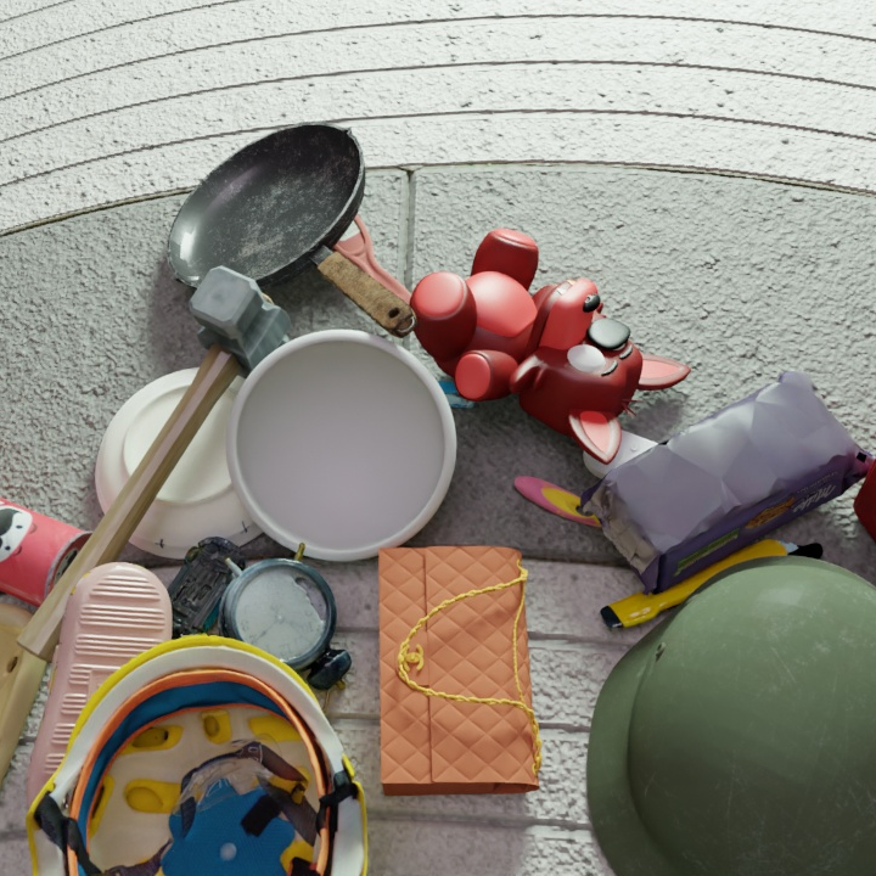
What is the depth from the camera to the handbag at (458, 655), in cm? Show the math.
Opposite edges: (457, 546), (460, 793)
Physical size across the line of sight ≈ 17.7 cm
Apparent size = sqrt((460 - 457)^2 + (793 - 546)^2) = 247 px
Focal length ≈ 1120 px
Distance = focal length * physical size / apparent size = 1120 * 17.7 / 247 = 80.3 cm
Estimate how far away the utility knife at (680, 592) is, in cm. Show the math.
Opposite edges: (605, 625), (799, 545)
Physical size across the line of sight ≈ 15.3 cm
Apparent size = sqrt((799 - 605)^2 + (625 - 545)^2) = 210 px
Distance = focal length * physical size / apparent size = 1120 * 15.3 / 210 = 81.6 cm
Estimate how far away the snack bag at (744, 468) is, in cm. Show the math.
Opposite edges: (612, 544), (837, 419)
Physical size across the line of sight ≈ 18.9 cm
Apparent size = sqrt((837 - 612)^2 + (544 - 419)^2) = 257 px
Distance = focal length * physical size / apparent size = 1120 * 18.9 / 257 = 82.4 cm
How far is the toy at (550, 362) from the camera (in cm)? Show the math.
Opposite edges: (422, 278), (619, 450)
Physical size across the line of sight ≈ 20.8 cm
Apparent size = sqrt((619 - 422)^2 + (450 - 278)^2) = 262 px
Distance = focal length * physical size / apparent size = 1120 * 20.8 / 262 = 88.9 cm
